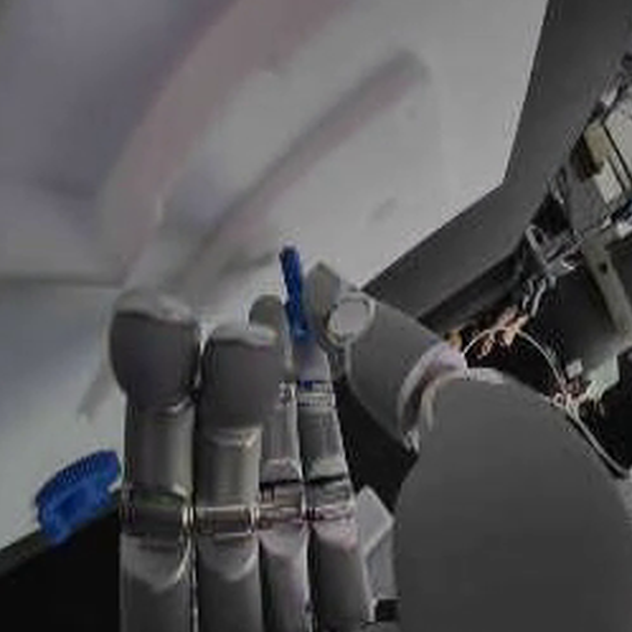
Query: Give the depth of the spot at pixel (115, 214) relative to the camera. [cm]
Result: 8.1 centimeters.
Query: The spot at pixel (468, 140) or the spot at pixel (110, 255), which one's closer?
Result: The spot at pixel (110, 255).
Query: Please tell me the depth of the spot at pixel (313, 234) as seen from the camera. [cm]
Result: 14.9 centimeters.
Query: How far away from the viewer does the spot at pixel (524, 110) sit in cm?
Result: 15.8 centimeters.
Query: Need depth of the spot at pixel (412, 95) from the camera. [cm]
Result: 10.6 centimeters.
Query: I want to know how far the spot at pixel (326, 143) is from the camera. [cm]
Result: 10.7 centimeters.
